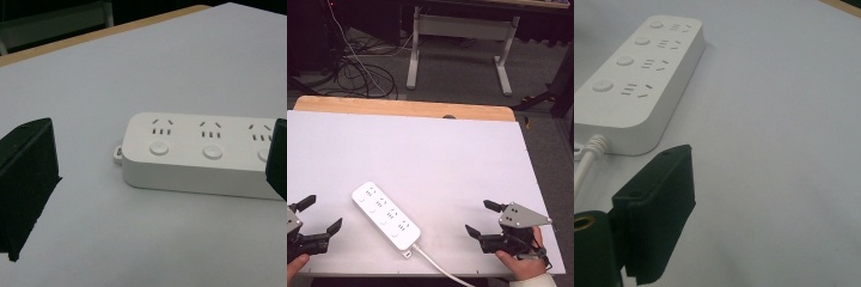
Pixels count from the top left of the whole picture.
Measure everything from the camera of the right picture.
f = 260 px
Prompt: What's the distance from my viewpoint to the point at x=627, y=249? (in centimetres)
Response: Depth: 6.9 centimetres.

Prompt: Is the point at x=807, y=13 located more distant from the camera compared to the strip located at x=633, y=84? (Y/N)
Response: Y.

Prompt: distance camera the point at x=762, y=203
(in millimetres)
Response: The camera is 188 millimetres from the point at x=762, y=203.

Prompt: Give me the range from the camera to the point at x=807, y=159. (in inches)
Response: Depth: 8.5 inches.

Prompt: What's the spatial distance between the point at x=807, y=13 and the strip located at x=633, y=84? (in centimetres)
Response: That's roughly 36.2 centimetres.

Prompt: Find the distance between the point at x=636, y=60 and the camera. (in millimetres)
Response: 268 millimetres, roughly.

